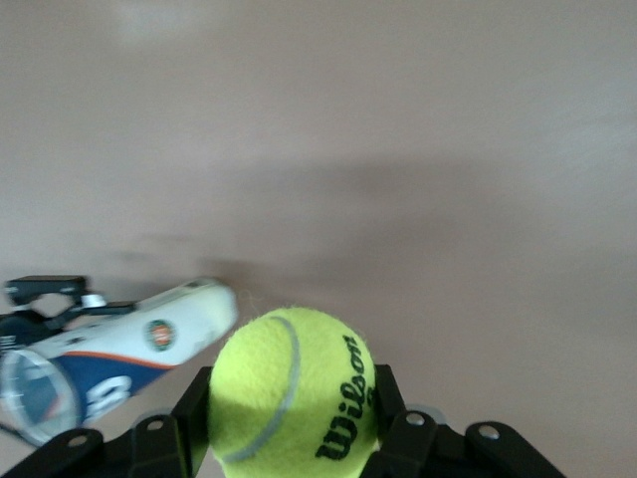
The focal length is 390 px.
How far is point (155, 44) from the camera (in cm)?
42.7
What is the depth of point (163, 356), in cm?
34.2
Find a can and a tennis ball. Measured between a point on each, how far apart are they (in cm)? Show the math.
Can: pixel (61, 382), depth ≈ 26.5 cm
Tennis ball: pixel (293, 378), depth ≈ 12.6 cm
Difference across the image ≈ 18.0 cm
Depth difference = 26.5 - 12.6 = 13.9 cm
Total distance = √(difference across the image² + depth difference²) = √(18.0² + 13.9²) = 22.7 cm
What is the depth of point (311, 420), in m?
0.12
